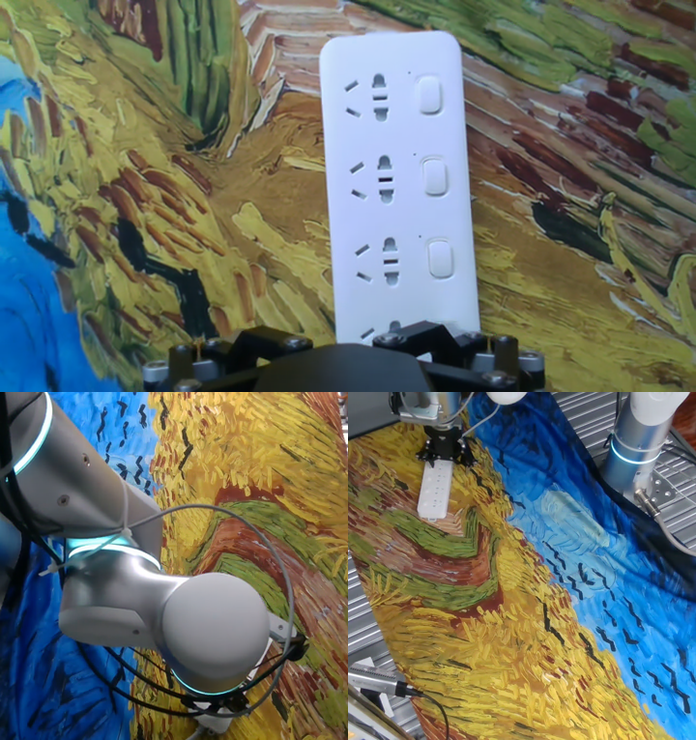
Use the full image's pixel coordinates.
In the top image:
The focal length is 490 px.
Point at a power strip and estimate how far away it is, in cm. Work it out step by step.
Pixel: (392, 186)
Opposite edges: (327, 191), (469, 181)
Size in pixels = √((469 − 327)² + (191 − 181)²) = 142 px
Real size ≈ 7.3 cm
Distance from the camera = focal length × real size ÷ size in pixels = 490 × 7.3 ÷ 142 = 25.2 cm
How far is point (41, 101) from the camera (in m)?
0.271
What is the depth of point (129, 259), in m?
0.270
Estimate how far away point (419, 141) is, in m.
0.250
